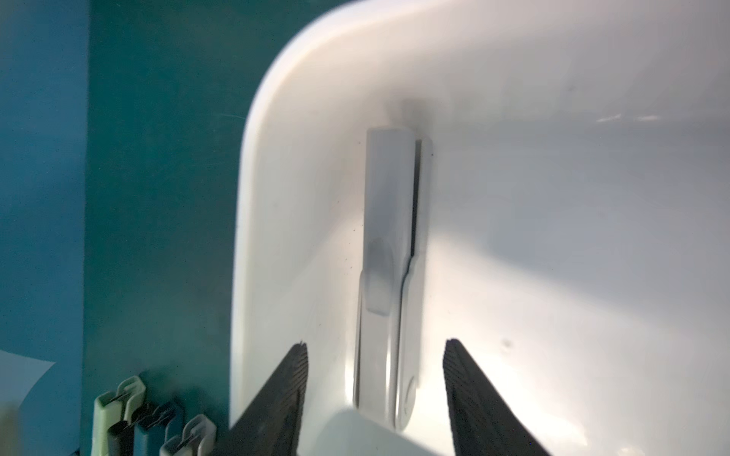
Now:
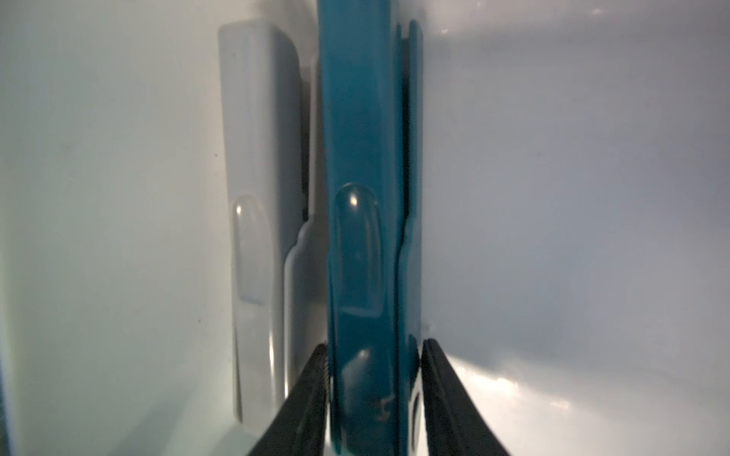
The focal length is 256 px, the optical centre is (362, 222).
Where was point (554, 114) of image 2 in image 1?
[616, 188]
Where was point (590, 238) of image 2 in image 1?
[653, 284]
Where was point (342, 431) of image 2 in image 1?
moved
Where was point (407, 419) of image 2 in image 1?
moved
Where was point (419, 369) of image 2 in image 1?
on the gripper
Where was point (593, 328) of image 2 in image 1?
[660, 358]
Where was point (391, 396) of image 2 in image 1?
moved
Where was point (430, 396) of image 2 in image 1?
on the gripper
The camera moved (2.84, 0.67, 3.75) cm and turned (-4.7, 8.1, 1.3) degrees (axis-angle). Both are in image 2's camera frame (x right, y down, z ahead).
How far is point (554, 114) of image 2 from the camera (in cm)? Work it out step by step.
In image 1: (616, 188)
Lens distortion: small
Corrected for the turn = (616, 188) rotated by (4.7, -8.1, -1.3) degrees = (555, 167)
Disparity in y = 167 − 114 = 53 px
Pixels from centre = 167 − 222 = -55 px
Depth = (focal length × move down − pixels from centre × move ahead) ÷ disparity = (256 × 0.67 − (-55) × 3.75) ÷ 53 = (171.52 − (-206.25)) ÷ 53 = 377.77 ÷ 53 = 7.1 cm
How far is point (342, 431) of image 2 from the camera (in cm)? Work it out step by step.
In image 1: it moved, so can't triangulate
Depth ≈ 7.5 cm
